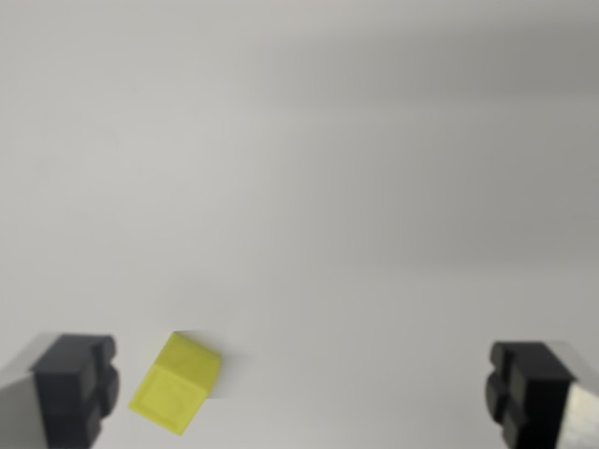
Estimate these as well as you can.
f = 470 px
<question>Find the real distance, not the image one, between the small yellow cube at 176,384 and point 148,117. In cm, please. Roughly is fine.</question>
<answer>23 cm.</answer>
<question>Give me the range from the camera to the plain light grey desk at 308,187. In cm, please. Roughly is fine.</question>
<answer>42 cm.</answer>
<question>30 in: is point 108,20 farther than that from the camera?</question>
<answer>No.</answer>
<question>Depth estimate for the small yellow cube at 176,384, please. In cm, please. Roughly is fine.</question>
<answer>41 cm.</answer>
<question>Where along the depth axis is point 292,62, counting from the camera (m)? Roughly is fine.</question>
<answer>0.39 m.</answer>
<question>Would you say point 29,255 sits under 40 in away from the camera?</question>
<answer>Yes.</answer>
